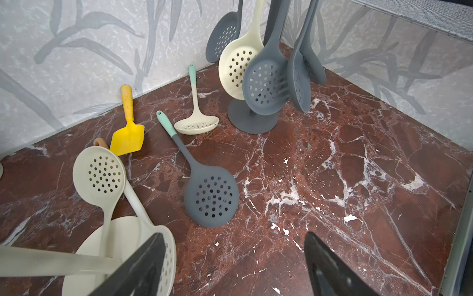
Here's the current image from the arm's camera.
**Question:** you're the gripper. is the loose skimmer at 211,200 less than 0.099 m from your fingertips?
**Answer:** No

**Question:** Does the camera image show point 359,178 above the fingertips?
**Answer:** Yes.

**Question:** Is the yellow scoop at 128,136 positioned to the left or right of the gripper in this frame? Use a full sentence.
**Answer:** Relative to my fingers, the yellow scoop at 128,136 is on my left.

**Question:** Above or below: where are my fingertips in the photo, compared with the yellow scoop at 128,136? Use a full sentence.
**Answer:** The fingertips appear below the yellow scoop at 128,136 in the photo.

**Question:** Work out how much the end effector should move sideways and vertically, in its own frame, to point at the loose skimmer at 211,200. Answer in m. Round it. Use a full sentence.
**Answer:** Aligning the claw with the loose skimmer at 211,200 in the tool frame takes 0.04 m left and 0.12 m down.

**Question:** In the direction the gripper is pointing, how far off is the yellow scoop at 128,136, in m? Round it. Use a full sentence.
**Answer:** The fingertips would draw even with the yellow scoop at 128,136 after a forward move of 0.29 m.

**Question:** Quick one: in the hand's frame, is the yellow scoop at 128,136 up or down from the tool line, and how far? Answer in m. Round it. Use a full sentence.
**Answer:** For the arm to point straight at the yellow scoop at 128,136, its up/down shift in the gripper's frame is 0.06 m down.

